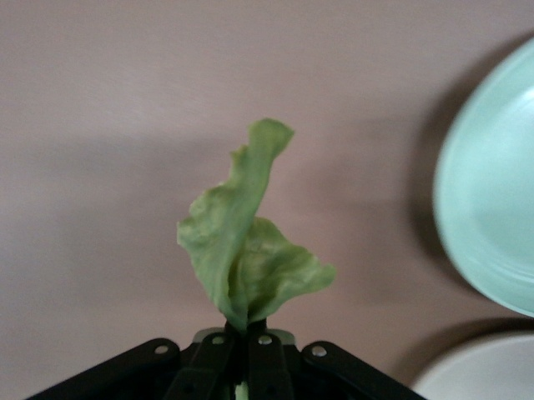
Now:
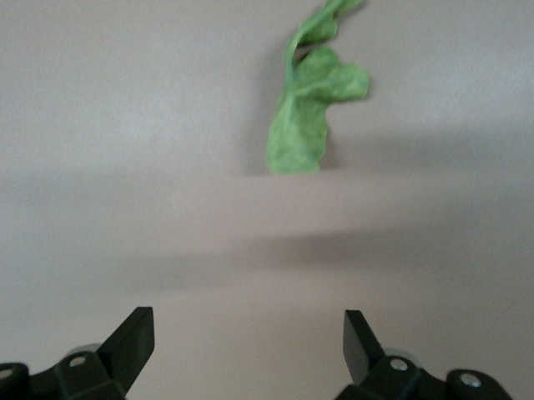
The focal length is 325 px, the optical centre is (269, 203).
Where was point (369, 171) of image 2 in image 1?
[78, 220]
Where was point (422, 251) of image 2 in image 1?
[144, 293]
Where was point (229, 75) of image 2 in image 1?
out of view
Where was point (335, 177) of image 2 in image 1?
[51, 225]
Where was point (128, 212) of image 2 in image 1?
out of view
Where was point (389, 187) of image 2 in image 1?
[99, 235]
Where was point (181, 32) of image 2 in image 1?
out of view
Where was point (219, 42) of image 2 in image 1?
out of view
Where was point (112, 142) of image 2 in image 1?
out of view
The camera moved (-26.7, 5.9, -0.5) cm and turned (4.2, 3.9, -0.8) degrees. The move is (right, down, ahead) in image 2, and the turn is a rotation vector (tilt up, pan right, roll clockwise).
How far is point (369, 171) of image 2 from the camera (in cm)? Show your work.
In image 1: (78, 220)
Lens distortion: small
Corrected for the turn = (78, 220) rotated by (-4.2, -3.9, 0.8) degrees = (45, 242)
Shift in x = 45 − 369 = -324 px
Pixels from centre = 45 − 269 = -224 px
Depth = (focal length × move right − pixels from centre × move ahead) ÷ shift = (325 × (-26.7) − (-224) × (-0.5)) ÷ (-324) = (-8677.5 − 112) ÷ (-324) = -8789.5 ÷ (-324) = 27.1 cm
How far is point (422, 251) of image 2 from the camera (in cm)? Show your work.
In image 1: (144, 293)
Lens distortion: small
Corrected for the turn = (144, 293) rotated by (-4.2, -3.9, 0.8) degrees = (113, 320)
Shift in x = 113 − 422 = -309 px
Pixels from centre = 113 − 269 = -156 px
Depth = (focal length × move right − pixels from centre × move ahead) ÷ shift = (325 × (-26.7) − (-156) × (-0.5)) ÷ (-309) = (-8677.5 − 78) ÷ (-309) = -8755.5 ÷ (-309) = 28.3 cm
